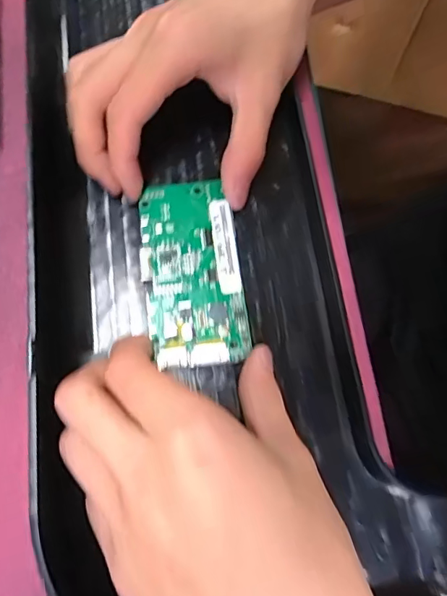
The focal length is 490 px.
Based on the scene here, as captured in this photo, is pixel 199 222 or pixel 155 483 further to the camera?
pixel 199 222

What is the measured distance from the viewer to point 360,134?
27.45 inches

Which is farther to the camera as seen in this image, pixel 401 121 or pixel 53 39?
pixel 401 121

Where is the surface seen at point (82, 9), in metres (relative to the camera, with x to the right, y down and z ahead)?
(-0.090, -0.184, 0.296)

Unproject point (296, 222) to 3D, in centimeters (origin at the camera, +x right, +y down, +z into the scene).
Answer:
(3.7, -3.9, 25.4)

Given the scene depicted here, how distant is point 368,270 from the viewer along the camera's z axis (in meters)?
0.45

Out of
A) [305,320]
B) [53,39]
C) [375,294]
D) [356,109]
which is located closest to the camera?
[305,320]

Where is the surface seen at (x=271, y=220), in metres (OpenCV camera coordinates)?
(0.025, -0.041, 0.257)

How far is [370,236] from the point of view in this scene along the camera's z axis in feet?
1.47

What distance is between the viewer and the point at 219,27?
0.22 metres

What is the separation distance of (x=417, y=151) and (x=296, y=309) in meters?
0.55

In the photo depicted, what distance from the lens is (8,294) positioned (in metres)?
0.24

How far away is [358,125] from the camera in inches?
26.87

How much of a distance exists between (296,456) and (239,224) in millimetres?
123

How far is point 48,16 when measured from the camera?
0.932ft

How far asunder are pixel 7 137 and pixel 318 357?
21.2 centimetres

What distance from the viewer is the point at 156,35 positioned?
0.21 m

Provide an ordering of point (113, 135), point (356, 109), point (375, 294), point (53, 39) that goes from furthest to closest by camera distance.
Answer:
1. point (356, 109)
2. point (375, 294)
3. point (53, 39)
4. point (113, 135)

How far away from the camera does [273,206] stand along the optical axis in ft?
0.85

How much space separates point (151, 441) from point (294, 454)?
0.177ft

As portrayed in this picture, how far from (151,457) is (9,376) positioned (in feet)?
0.36

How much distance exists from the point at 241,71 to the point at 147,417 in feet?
0.54

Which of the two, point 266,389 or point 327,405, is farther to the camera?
point 327,405
